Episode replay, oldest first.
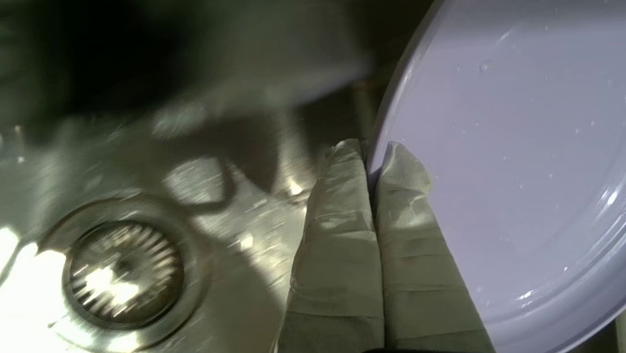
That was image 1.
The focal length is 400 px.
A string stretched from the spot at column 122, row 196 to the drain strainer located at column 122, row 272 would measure 5.7 cm.
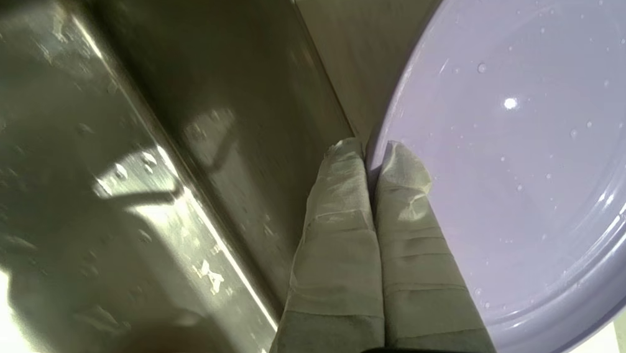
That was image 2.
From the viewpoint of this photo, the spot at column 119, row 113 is 29.9 cm away.
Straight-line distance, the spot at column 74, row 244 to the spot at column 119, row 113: 10.0 cm.
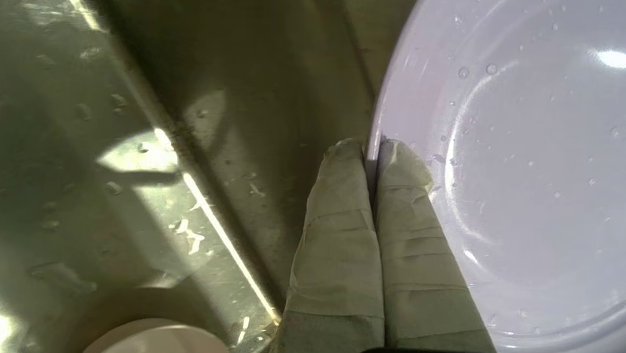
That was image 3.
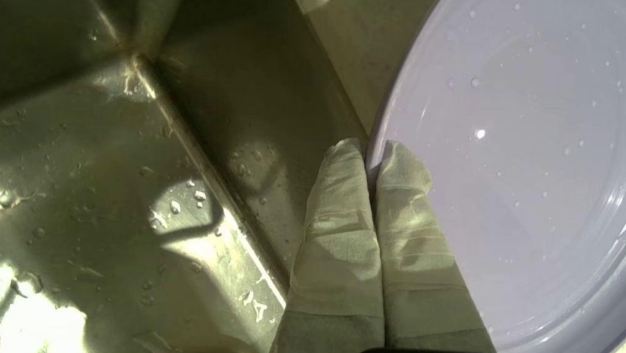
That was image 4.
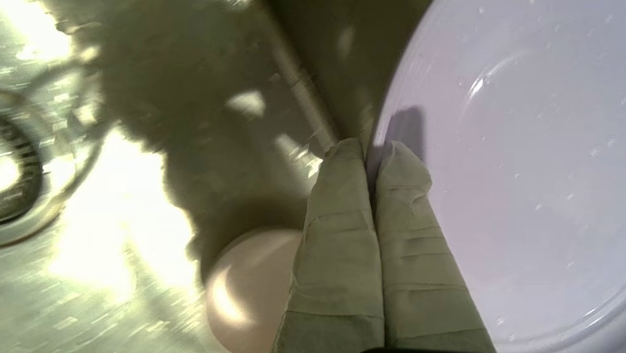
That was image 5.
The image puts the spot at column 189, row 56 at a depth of 31.0 cm.
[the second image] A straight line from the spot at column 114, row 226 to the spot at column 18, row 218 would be 5.9 cm long.
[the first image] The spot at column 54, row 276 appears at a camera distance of 27.9 cm.
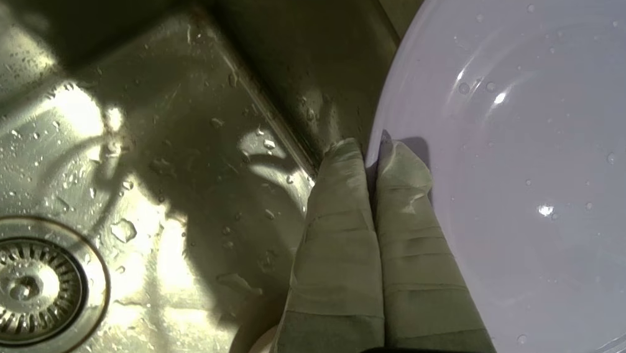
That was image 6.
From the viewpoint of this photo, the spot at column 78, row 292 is 31.9 cm away.
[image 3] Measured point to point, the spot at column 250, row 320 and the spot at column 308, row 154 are 15.1 cm apart.
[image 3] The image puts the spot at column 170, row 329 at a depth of 29.9 cm.
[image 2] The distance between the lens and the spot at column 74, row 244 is 29.0 cm.
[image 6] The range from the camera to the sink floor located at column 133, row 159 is 31.8 cm.
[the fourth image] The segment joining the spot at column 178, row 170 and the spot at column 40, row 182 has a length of 9.8 cm.
